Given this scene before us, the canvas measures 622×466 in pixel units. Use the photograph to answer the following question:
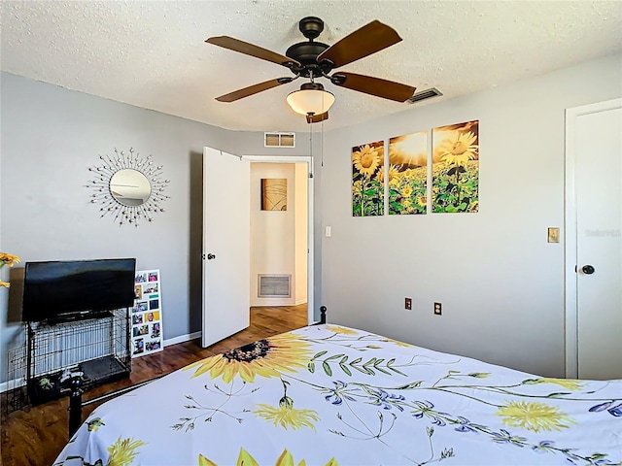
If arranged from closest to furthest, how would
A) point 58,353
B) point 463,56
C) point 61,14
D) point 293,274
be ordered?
point 61,14, point 463,56, point 58,353, point 293,274

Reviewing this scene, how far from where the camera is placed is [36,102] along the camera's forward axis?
2721 millimetres

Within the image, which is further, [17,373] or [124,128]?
[124,128]

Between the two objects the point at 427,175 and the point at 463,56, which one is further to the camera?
the point at 427,175

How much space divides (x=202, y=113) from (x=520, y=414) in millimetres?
3520

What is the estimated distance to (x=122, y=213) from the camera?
3260 millimetres

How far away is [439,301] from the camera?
3.25m

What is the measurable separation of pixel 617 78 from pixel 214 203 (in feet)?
11.3

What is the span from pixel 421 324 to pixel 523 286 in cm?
99

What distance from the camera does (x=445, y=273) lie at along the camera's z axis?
3.21m

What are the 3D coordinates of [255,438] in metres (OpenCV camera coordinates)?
(-0.16, 0.58, 0.97)

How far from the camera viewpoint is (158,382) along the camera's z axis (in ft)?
4.40

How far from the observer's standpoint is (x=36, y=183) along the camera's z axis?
273 centimetres

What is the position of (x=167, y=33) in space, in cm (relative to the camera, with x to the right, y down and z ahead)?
(-85, -119, 204)

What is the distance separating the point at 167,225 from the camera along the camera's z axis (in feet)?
11.9

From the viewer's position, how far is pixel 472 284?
3.04 metres

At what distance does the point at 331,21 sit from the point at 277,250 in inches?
158

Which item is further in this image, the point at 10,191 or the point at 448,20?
the point at 10,191

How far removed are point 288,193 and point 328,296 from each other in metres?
2.07

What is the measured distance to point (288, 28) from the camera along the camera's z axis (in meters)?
1.98

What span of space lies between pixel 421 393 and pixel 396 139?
283 cm

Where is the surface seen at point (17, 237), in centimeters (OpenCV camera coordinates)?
(-226, 3, 264)

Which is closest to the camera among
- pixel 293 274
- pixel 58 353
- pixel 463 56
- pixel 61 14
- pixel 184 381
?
pixel 184 381
